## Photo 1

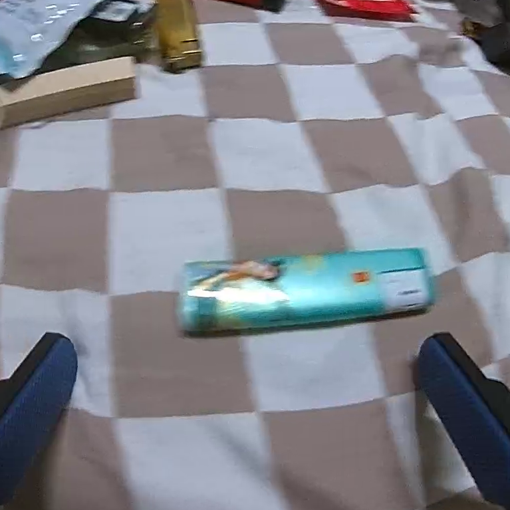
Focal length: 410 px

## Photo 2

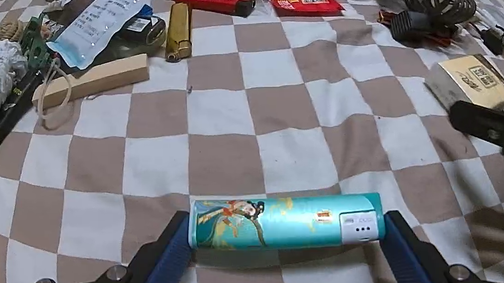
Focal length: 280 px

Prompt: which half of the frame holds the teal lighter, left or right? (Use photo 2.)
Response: Right

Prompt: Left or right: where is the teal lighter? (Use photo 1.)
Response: Right

